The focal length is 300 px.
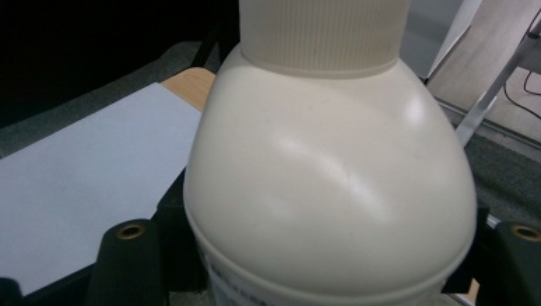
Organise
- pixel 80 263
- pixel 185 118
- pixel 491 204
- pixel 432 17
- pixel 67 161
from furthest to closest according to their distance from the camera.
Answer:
pixel 432 17 → pixel 491 204 → pixel 185 118 → pixel 67 161 → pixel 80 263

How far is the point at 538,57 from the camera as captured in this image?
1158mm

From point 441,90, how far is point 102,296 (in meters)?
1.727

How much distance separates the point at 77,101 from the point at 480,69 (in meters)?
2.046

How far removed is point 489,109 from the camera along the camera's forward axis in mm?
1400

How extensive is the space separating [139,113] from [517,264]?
0.420m

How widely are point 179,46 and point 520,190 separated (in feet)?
5.529

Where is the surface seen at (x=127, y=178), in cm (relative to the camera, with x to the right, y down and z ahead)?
(-15.7, 2.8, 33.9)

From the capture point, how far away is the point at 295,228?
5.5 centimetres

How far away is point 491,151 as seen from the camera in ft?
4.029

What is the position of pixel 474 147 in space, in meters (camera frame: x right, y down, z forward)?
(0.855, -0.024, 1.241)

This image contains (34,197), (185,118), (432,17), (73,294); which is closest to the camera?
(73,294)

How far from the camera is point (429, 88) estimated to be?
1.502 m

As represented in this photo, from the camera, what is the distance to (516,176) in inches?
45.24

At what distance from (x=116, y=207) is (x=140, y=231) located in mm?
277

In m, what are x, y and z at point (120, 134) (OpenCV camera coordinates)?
(-0.185, -0.023, 0.381)

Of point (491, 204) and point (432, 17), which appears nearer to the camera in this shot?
point (491, 204)

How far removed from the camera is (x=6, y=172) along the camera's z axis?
1.111 ft

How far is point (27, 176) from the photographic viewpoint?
33.6 cm

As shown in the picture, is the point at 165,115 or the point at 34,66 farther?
the point at 34,66

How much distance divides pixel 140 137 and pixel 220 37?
1206mm

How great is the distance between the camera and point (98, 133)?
15.04 inches

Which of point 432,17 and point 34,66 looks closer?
point 34,66
